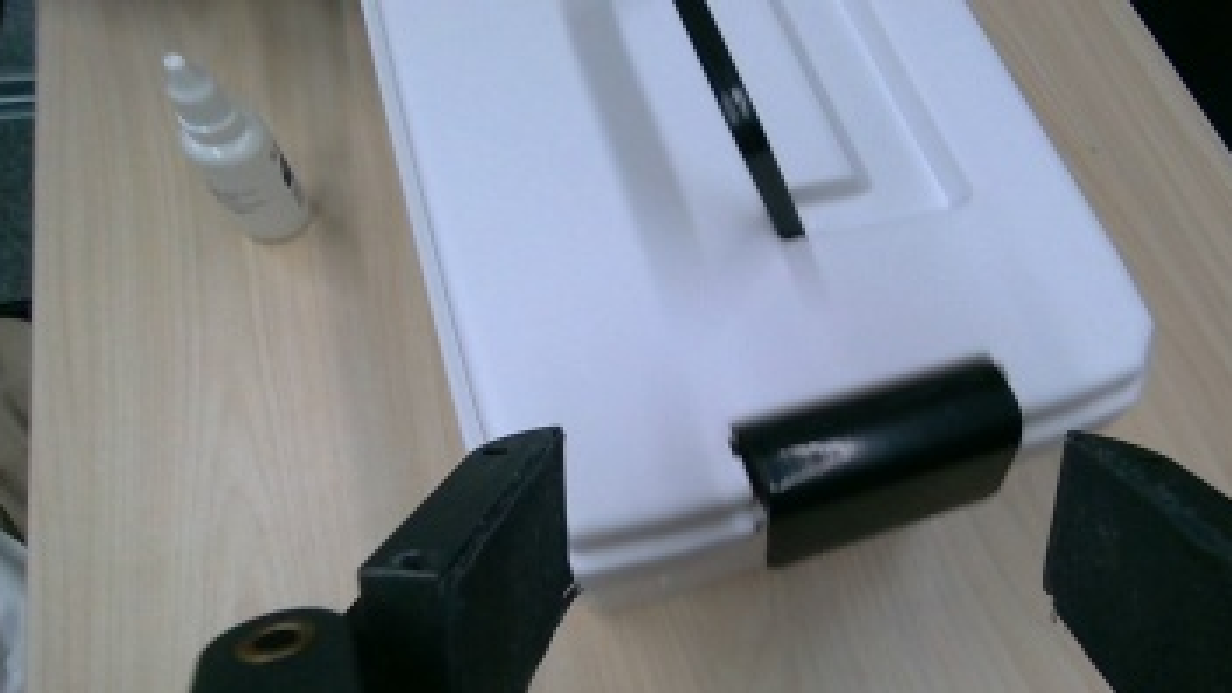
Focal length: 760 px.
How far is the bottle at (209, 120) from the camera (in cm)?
28.2
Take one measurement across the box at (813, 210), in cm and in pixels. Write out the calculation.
Physical span ≈ 17.7 cm
Edge pixels: (431, 303), (1053, 153)
Span in pixels = √((1053 − 431)² + (303 − 153)²) = 640 px
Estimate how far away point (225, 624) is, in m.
0.27
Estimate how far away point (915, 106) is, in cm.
22.4
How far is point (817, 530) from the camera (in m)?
0.18
